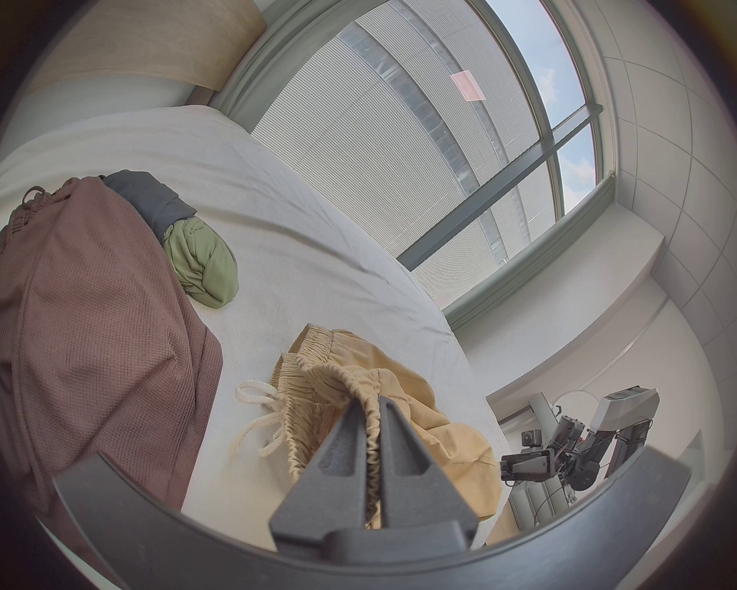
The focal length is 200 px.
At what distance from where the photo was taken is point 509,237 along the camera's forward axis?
151.7 cm

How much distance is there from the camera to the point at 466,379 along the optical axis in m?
0.888

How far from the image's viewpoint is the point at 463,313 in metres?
1.859

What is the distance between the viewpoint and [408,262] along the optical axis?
1.500 m

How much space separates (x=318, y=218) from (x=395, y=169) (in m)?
0.734

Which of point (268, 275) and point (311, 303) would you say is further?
point (311, 303)

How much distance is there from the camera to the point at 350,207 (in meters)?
1.218

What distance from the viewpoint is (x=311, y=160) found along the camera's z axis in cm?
96.4

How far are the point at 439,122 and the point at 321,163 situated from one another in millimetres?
763

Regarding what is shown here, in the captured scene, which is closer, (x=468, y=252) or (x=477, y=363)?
(x=468, y=252)

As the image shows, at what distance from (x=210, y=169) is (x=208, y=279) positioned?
1.182ft

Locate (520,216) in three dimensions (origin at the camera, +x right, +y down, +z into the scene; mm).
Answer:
(1328, -684, 1391)

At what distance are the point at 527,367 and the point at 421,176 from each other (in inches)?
74.05

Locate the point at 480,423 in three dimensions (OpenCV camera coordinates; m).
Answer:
(0.450, 0.514, 0.645)

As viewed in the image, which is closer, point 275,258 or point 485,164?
point 275,258

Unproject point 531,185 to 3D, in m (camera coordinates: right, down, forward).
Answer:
(1.342, -0.895, 1.212)

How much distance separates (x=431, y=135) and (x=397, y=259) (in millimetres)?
921

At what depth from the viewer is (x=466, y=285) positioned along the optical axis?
1.813 meters

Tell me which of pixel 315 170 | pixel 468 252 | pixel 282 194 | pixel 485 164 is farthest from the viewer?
pixel 468 252

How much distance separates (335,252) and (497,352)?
1.931 metres

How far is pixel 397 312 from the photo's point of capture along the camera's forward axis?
70.6 centimetres

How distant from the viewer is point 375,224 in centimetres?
133.6

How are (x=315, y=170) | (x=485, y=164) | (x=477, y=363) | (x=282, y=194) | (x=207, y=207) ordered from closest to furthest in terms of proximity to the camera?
1. (x=207, y=207)
2. (x=282, y=194)
3. (x=315, y=170)
4. (x=485, y=164)
5. (x=477, y=363)
